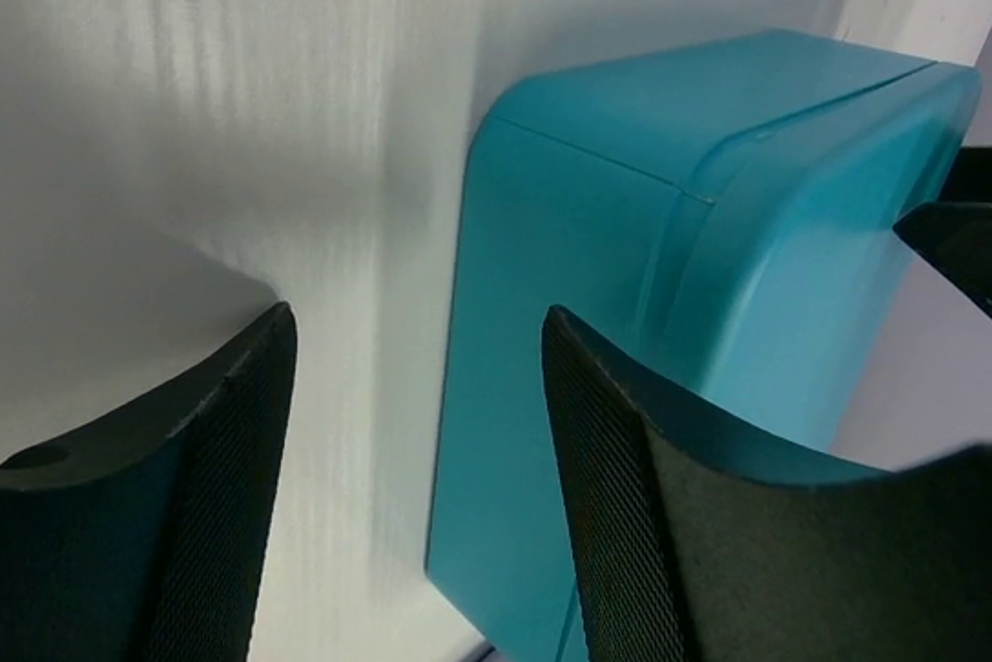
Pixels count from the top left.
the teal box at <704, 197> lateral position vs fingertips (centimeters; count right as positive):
+5.5
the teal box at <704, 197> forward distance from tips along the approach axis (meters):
0.011
